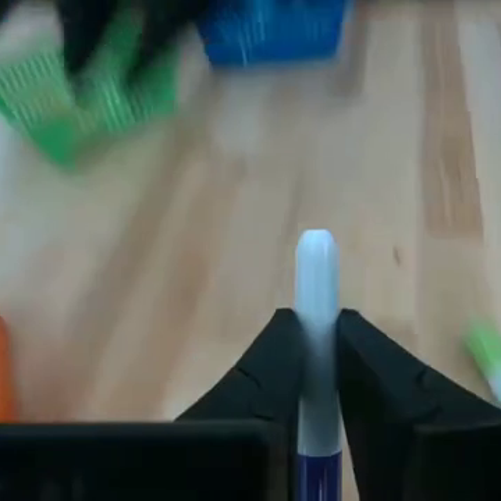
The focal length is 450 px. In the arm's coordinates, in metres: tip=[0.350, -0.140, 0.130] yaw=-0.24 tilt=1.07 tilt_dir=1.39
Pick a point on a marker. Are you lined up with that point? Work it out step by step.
Marker: pixel (313, 299)
Where the gripper would land if it went straight down: (320, 333)
Offset right in the image ≈ -0.001 m
Offset up in the image ≈ 0.001 m
Image right, in the arm's axes = (cos(yaw), sin(yaw)) = (cos(-0.24), sin(-0.24)) = (0.971, -0.238)
Image up, in the arm's axes = (-sin(yaw), cos(yaw)) = (0.238, 0.971)
Move = offset right × image right + offset up × image up = -0.001 × (0.971, -0.238) + 0.001 × (0.238, 0.971) = (-0.001, 0.001) m
Target = tip + move = (0.350, -0.140) + (-0.001, 0.001) = (0.349, -0.139) m
Distance to move = √((-0.001)² + 0.001²) = 0.001 m
Lined up (within 0.02 m)? 0.001 < 0.02, so yes
